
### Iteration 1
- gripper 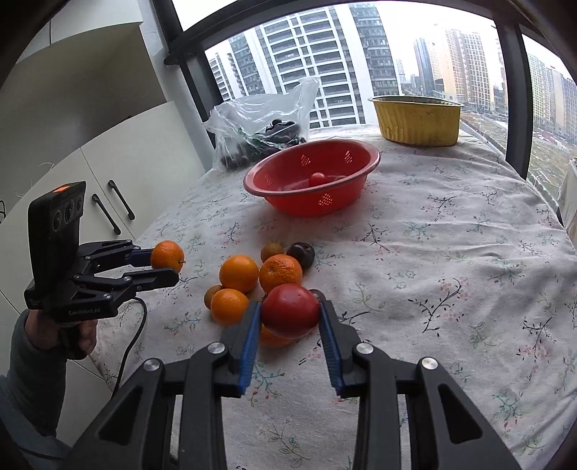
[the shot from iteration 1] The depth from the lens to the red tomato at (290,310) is 0.109m.

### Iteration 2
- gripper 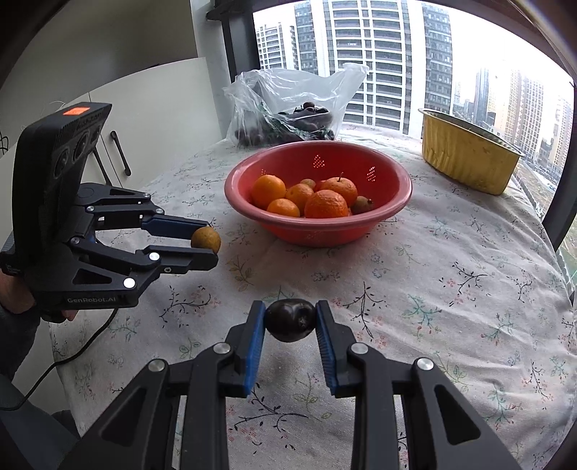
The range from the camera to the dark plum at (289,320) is 0.106m.
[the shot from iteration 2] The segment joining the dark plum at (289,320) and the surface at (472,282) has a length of 0.189m.
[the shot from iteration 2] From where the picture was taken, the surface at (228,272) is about 0.205m away.
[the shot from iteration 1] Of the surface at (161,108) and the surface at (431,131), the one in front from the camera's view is the surface at (431,131).
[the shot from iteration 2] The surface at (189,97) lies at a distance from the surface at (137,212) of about 0.579m.
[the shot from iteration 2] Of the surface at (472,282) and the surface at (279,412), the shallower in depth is the surface at (279,412).
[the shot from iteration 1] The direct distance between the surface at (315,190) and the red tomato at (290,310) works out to 0.149m.
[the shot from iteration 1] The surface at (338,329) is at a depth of 0.092m.
